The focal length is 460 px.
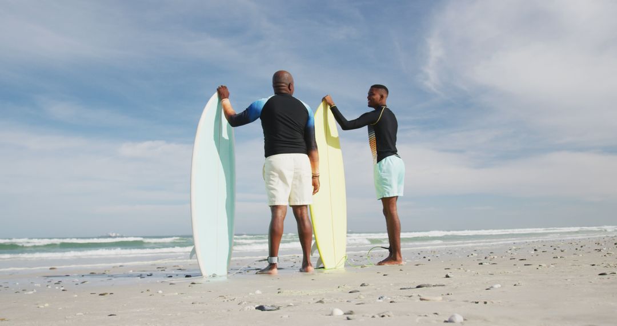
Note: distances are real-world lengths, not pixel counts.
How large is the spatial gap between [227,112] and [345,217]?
1878 mm

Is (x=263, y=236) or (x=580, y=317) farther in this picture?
(x=263, y=236)

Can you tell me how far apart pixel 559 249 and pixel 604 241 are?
4.56m

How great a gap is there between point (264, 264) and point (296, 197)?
2.77 m

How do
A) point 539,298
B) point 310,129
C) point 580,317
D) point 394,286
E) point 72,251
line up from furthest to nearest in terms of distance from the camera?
1. point 72,251
2. point 310,129
3. point 394,286
4. point 539,298
5. point 580,317

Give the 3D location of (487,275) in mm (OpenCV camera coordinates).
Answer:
(1374, 868, 3504)

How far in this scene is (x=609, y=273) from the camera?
3.19 metres

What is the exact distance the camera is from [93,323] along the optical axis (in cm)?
220

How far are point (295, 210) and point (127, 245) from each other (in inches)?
696

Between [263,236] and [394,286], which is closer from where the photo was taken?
[394,286]

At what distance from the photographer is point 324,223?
5180 millimetres

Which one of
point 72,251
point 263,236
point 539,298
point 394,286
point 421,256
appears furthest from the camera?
point 263,236

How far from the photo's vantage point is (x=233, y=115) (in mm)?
4605

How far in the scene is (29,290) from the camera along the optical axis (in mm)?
4191

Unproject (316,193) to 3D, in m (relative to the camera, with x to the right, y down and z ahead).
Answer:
(0.09, 0.32, 4.91)

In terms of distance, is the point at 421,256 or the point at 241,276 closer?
the point at 241,276

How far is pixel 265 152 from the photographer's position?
4.53 meters

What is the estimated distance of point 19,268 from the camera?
7.69 meters

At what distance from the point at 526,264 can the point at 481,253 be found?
4.13 metres

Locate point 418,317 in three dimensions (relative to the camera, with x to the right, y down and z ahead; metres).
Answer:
(0.47, 0.66, 1.95)

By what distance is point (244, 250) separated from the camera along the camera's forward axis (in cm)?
1249

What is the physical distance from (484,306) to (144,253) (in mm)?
12359

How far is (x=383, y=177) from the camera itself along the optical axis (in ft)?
16.4
